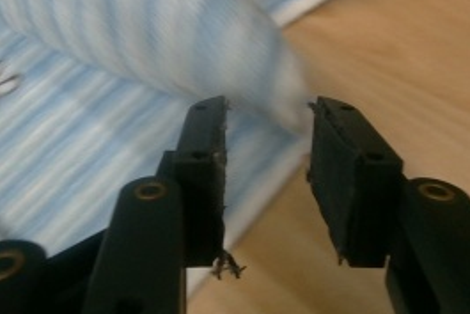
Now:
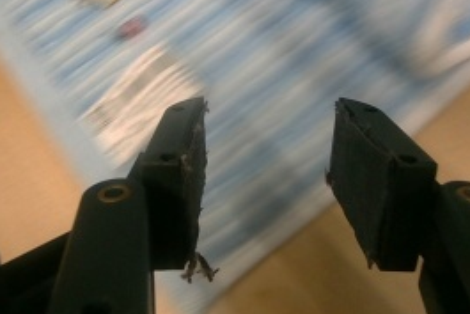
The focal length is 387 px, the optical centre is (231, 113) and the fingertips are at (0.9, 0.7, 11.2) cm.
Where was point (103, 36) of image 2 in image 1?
out of view
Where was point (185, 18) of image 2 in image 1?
[0, 177]
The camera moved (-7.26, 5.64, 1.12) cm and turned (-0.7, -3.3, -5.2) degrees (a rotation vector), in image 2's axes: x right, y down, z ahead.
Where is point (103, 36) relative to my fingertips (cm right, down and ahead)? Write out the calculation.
Match in image 1: out of view, so can't triangulate
Estimated depth ≈ 15.6 cm
Right of the camera = (x − centre x) × depth ÷ focal length = (103 − 231) × 15.6 ÷ 387 = -5.2 cm
Down from the camera = (y − centre y) × depth ÷ focal length = (36 − 113) × 15.6 ÷ 387 = -3.1 cm
From the fingertips = (right, down, depth) − fingertips = (-5.2, -3.1, 15.6) − (0.9, 0.7, 11.2) = (-6.1, -3.8, 4.4) cm
Between the fingers? no
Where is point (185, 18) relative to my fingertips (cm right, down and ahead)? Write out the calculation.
Match in image 1: (0, 177)
Lens distortion: small
With the camera's turn undone = (0, 177) rotated by (0.7, 3.3, 5.2) degrees = (25, 151)
Shift in x = 25 − 185 = -160 px
Pixels from centre = 25 − 231 = -206 px
Depth = (focal length × move right − pixels from centre × move ahead) ÷ shift = (387 × (-7.26) − (-206) × 1.12) ÷ (-160) = (-2809.62 − (-230.72)) ÷ (-160) = -2578.9 ÷ (-160) = 16.1 cm
Right of the camera = (x − centre x) × depth ÷ focal length = (185 − 231) × 16.1 ÷ 387 = -1.9 cm
Down from the camera = (y − centre y) × depth ÷ focal length = (18 − 113) × 16.1 ÷ 387 = -4.0 cm
From the fingertips = (right, down, depth) − fingertips = (-1.9, -4.0, 16.1) − (0.9, 0.7, 11.2) = (-2.8, -4.7, 4.9) cm
Between the fingers? no
